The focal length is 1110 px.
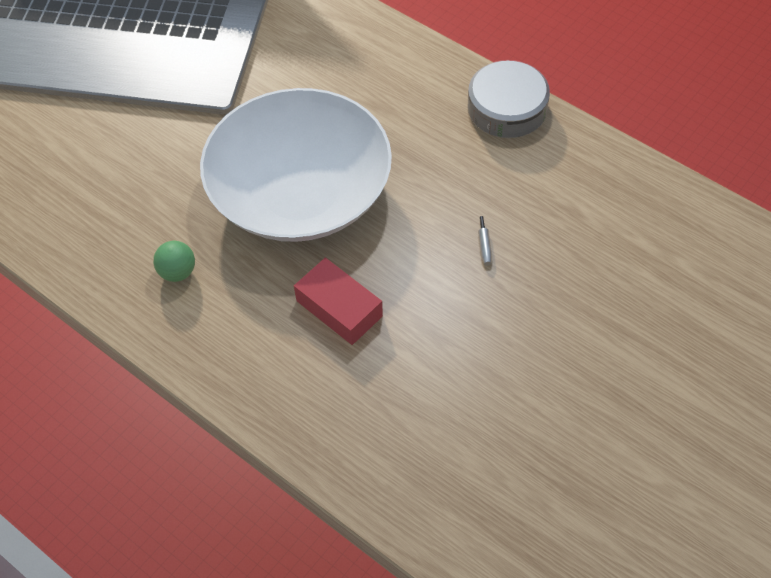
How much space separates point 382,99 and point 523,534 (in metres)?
0.51

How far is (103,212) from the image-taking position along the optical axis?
1132mm

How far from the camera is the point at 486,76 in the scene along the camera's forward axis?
3.847ft

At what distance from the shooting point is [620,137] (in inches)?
46.00

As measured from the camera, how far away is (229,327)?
1054 mm

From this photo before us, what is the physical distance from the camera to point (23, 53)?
1.24m

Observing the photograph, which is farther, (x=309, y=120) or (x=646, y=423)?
(x=309, y=120)

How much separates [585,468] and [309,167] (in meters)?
0.42

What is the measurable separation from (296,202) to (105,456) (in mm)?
940

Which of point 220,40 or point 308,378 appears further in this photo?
point 220,40

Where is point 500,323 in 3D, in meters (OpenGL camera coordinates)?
(0.108, -0.033, -1.049)

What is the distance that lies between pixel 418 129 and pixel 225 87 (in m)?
0.21

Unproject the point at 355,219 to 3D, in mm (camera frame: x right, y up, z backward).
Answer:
(-29, 66, -1060)

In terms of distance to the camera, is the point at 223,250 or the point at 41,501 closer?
the point at 223,250

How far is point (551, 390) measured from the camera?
3.312 ft

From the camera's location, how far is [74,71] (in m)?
1.22

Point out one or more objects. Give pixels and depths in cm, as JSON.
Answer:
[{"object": "block", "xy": [339, 301], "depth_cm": 103.4}, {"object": "ball", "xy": [174, 261], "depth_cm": 105.3}]

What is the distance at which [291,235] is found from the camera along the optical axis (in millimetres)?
1047
